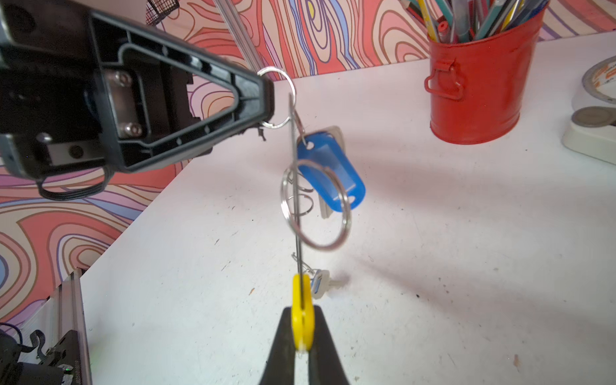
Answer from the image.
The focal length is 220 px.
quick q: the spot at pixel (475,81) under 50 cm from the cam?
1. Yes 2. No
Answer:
1.
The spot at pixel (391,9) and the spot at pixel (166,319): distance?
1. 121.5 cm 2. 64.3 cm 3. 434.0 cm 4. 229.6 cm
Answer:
2.
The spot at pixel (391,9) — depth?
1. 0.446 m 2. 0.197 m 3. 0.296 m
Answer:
1.
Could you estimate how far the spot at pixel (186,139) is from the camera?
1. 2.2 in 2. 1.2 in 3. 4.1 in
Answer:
3.
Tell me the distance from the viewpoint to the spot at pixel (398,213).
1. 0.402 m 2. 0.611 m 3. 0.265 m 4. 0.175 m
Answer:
3.
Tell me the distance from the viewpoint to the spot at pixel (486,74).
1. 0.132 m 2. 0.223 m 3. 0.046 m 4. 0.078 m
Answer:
2.
